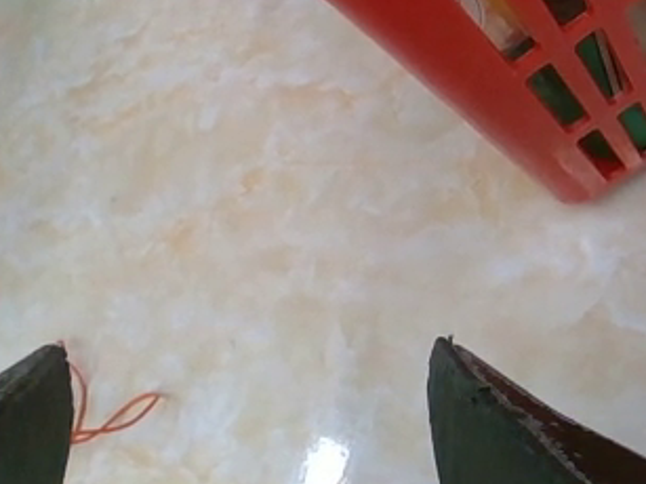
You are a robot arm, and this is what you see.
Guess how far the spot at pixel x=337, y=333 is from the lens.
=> 354 millimeters.
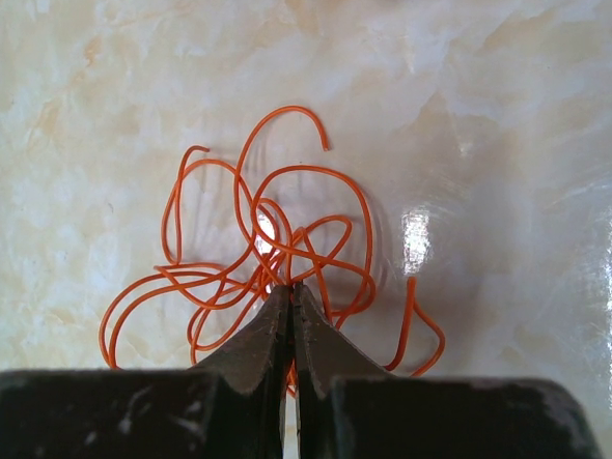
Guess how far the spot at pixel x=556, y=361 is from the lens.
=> 121 millimeters.
